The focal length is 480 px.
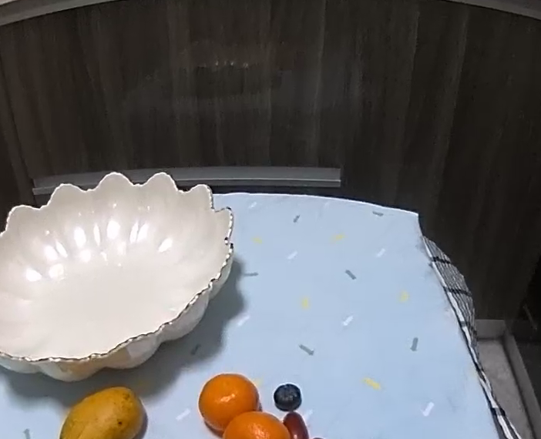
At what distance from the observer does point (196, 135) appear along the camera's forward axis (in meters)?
0.790

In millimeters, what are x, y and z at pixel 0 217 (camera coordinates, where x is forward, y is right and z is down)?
(894, -569, -31)

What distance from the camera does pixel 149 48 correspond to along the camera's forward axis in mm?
711

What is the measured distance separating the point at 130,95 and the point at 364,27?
38.3 centimetres

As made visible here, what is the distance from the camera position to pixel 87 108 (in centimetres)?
76.8

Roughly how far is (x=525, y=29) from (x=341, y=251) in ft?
1.594

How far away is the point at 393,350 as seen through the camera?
38.8cm

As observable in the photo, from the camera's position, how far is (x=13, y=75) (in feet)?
2.401

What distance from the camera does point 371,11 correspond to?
659 millimetres

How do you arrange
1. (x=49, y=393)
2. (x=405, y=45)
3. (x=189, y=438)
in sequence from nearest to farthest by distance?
(x=189, y=438) → (x=49, y=393) → (x=405, y=45)

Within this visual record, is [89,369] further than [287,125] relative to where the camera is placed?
No

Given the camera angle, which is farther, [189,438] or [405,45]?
[405,45]

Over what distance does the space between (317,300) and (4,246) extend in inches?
13.58

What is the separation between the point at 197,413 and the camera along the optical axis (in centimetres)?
34.5

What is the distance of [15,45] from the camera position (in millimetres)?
705

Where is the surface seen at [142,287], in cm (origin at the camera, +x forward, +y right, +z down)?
(47.1, -13.1, 6.6)

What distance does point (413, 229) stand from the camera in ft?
1.747

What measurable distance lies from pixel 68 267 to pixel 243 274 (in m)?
0.200

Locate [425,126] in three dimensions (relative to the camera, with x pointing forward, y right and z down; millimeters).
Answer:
(749, 249, -160)

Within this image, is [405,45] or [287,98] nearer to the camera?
[405,45]

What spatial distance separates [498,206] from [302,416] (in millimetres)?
641

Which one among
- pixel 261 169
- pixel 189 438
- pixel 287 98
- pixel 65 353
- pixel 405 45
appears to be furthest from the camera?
pixel 261 169

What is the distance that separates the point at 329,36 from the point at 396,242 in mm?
353
